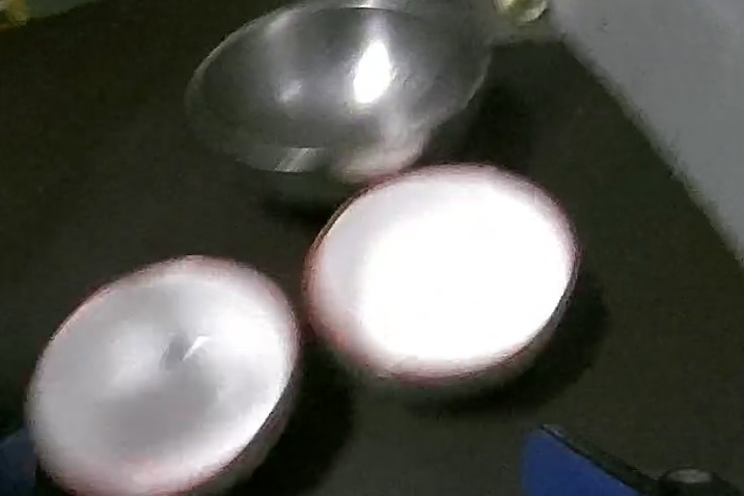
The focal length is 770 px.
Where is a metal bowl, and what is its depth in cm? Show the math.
Pixel: (340, 92)
Edges: (211, 145), (483, 34)
Size in pixels = √((483 - 211)² + (145 - 34)²) = 294 px
True size ≈ 12.4 cm
Depth = focal length · true size / size in pixels = 770 · 12.4 / 294 = 32.5 cm
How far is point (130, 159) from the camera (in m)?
0.384
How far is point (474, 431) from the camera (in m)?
0.240
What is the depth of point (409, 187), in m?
0.276
